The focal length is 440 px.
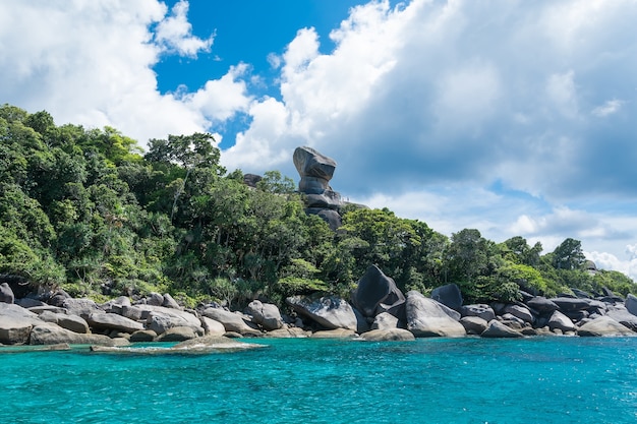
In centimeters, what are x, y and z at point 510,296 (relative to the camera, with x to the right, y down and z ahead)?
(1646, 725, 3812)

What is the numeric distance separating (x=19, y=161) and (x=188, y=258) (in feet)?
43.6

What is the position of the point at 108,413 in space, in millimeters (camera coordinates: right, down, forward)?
(-4363, 4183, 9227)

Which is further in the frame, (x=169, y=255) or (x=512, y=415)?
(x=169, y=255)

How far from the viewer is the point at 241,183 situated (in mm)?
45188

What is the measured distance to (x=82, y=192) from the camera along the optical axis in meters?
31.3

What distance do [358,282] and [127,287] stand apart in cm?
1713

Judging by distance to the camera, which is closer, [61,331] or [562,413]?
[562,413]

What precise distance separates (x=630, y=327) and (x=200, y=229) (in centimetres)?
3729

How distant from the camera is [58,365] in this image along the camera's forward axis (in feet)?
47.5

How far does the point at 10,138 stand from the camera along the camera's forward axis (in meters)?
32.2

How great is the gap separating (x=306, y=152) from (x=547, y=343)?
118 feet

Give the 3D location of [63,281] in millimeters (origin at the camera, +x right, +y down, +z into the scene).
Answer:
(-15020, 4077, 26188)

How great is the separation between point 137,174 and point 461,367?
113ft

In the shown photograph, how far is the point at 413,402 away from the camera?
11.0 m

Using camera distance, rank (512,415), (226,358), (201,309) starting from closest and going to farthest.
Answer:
(512,415) → (226,358) → (201,309)

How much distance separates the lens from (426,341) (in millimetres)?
26938

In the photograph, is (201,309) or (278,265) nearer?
(201,309)

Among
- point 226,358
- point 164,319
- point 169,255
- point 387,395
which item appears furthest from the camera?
point 169,255

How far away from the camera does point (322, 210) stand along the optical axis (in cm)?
4997

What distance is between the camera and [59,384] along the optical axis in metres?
11.7

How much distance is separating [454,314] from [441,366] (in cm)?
1731

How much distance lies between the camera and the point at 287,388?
12.2 m
